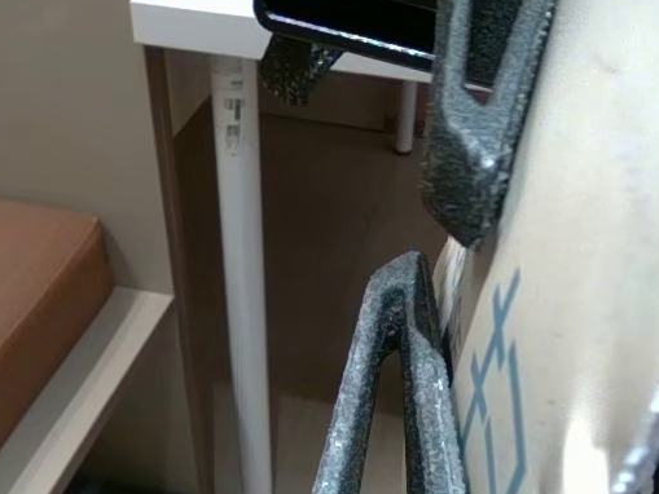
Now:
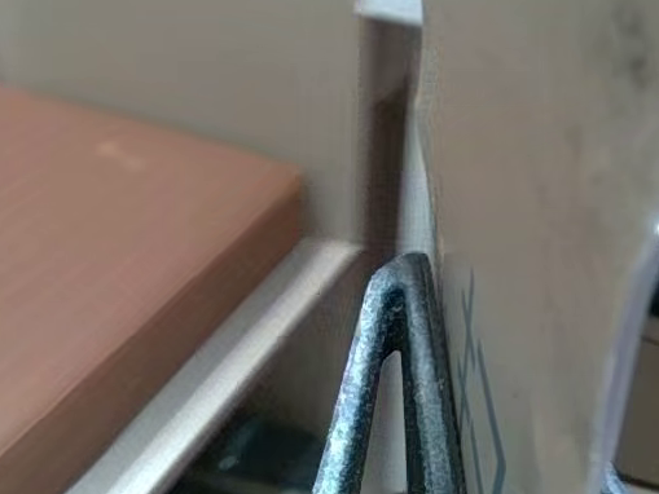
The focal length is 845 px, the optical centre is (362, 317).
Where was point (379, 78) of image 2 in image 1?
[170, 112]
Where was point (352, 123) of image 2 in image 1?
[151, 162]
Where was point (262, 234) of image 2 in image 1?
[62, 301]
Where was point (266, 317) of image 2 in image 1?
[80, 394]
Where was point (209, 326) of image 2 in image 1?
[11, 419]
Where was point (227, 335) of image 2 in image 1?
[35, 424]
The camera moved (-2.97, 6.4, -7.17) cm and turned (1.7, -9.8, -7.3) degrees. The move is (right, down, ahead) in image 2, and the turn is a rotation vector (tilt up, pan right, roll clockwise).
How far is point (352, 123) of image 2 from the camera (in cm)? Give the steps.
Match in image 1: (151, 162)
Lens distortion: small
Corrected for the turn = (151, 162) rotated by (-1.7, 9.8, 7.3) degrees = (319, 176)
Shift in y = 176 - 123 = 53 px
Pixels from centre = 176 - 317 = -141 px
Depth = (focal length * move down - pixels from centre * move ahead) / shift = (845 * 6.4 - (-141) * (-7.17)) / 53 = (5408 - 1010.97) / 53 = 4397.03 / 53 = 83.0 cm
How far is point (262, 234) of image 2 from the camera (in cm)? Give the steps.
Match in image 1: (62, 301)
Lens distortion: small
Corrected for the turn = (62, 301) rotated by (-1.7, 9.8, 7.3) degrees = (219, 299)
Shift in y = 299 - 234 = 65 px
Pixels from centre = 299 - 317 = -18 px
Depth = (focal length * move down - pixels from centre * move ahead) / shift = (845 * 6.4 - (-18) * (-7.17)) / 65 = (5408 - 129.06) / 65 = 5278.94 / 65 = 81.2 cm
